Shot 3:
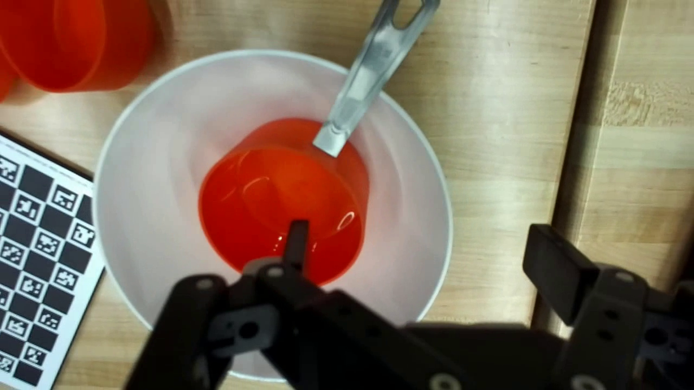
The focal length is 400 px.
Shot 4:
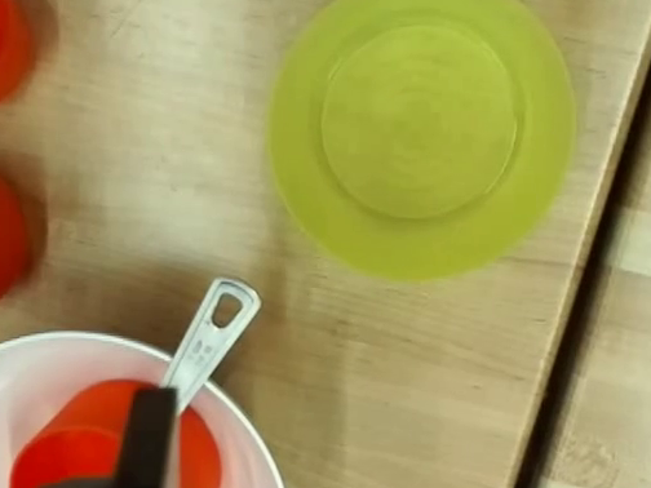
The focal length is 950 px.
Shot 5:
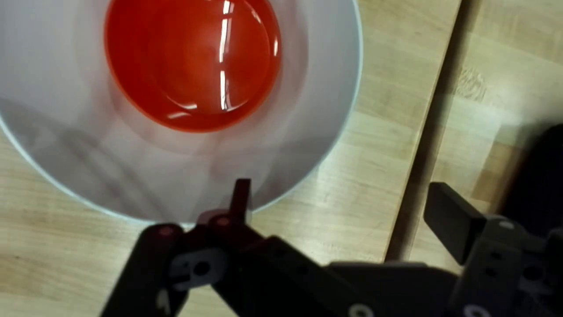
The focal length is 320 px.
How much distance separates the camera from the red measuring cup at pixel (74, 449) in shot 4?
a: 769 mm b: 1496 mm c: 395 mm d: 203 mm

c: 395 mm

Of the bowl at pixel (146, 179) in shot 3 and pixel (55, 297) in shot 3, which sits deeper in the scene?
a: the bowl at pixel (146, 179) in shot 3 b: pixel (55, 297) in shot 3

b: pixel (55, 297) in shot 3

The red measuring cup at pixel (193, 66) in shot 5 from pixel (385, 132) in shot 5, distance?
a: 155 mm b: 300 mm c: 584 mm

a: 155 mm

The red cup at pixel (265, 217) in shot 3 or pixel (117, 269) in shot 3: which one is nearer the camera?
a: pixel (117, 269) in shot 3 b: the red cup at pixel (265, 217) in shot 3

a: pixel (117, 269) in shot 3

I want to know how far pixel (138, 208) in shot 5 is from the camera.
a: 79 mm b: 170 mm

b: 170 mm

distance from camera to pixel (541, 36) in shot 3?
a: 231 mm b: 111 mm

a: 231 mm

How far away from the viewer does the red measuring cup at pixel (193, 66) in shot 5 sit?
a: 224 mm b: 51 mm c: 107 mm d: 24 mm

a: 224 mm

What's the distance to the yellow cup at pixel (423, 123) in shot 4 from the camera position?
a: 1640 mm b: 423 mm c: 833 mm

b: 423 mm

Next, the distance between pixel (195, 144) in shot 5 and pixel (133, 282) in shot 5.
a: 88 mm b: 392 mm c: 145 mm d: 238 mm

c: 145 mm

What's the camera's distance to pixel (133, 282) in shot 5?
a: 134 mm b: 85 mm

b: 85 mm

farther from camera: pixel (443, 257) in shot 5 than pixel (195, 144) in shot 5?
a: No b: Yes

b: Yes

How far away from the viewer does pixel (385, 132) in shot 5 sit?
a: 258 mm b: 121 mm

a: 258 mm

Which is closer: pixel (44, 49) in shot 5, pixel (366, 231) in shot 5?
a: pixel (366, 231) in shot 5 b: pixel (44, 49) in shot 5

b: pixel (44, 49) in shot 5

